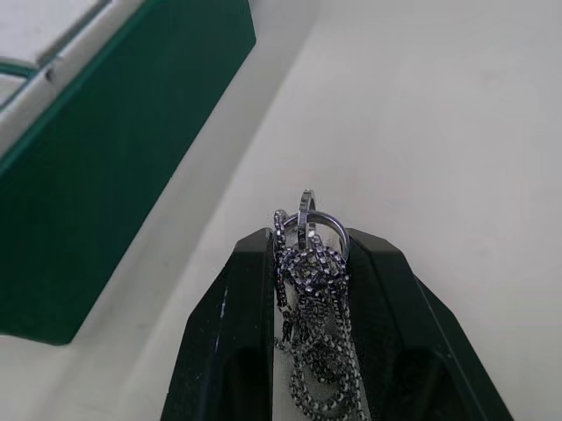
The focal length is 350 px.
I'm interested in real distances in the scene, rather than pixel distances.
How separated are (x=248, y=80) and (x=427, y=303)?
0.149 m

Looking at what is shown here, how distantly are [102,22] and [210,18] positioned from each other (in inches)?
2.03

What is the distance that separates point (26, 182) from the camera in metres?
0.088

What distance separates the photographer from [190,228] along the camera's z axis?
138mm

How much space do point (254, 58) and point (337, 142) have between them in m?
0.076

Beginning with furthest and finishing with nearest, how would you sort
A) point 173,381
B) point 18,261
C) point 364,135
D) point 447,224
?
point 364,135, point 447,224, point 18,261, point 173,381

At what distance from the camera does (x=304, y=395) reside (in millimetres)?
95

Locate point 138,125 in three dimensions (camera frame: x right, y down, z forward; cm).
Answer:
(-5.0, -2.9, 12.0)

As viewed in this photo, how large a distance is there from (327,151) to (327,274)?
0.071 meters

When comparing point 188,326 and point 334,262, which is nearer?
point 188,326

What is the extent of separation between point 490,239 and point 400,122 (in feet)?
0.198

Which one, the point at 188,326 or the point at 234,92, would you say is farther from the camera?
the point at 234,92

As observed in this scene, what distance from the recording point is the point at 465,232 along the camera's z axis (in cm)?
11.9

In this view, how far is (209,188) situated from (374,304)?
0.096 metres

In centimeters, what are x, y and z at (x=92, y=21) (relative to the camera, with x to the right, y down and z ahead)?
(-5.6, -5.6, 10.1)

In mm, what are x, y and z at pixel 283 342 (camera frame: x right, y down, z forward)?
(1, 39, 99)

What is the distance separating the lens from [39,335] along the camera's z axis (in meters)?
0.104

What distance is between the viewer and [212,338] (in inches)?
2.46

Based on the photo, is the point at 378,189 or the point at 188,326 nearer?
the point at 188,326

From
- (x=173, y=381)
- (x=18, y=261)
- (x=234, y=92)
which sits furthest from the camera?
(x=234, y=92)

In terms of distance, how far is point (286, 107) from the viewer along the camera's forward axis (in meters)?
0.167

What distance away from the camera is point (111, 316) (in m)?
0.123

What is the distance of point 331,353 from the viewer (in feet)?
0.309
